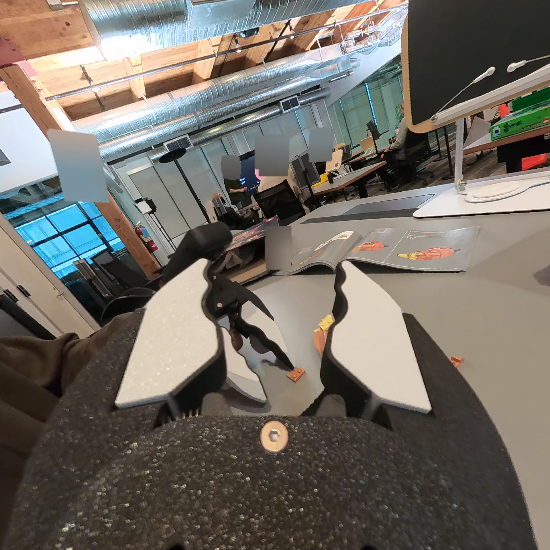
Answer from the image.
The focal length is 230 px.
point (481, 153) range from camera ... 12.0 ft
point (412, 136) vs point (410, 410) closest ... point (410, 410)
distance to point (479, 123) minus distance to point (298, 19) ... -3.3 ft
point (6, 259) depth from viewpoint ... 9.0 ft
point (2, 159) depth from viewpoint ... 9.9 ft
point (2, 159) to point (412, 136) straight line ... 18.3 ft
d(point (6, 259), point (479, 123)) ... 20.5 ft
